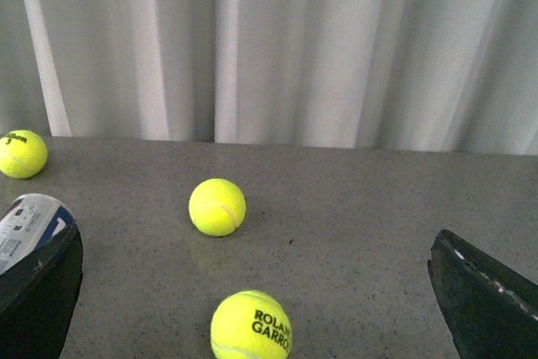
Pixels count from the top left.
### Which one's further back, the yellow ball at pixel (20, 153) or the tennis ball at pixel (250, 328)?
The yellow ball

### Give your best guess for how wide the yellow ball at pixel (20, 153) is. (Unit: centimetres)
Approx. 6.9 centimeters

### Estimate the distance from the camera to the can. (Unit: centimetres)
Approx. 41.9 centimeters

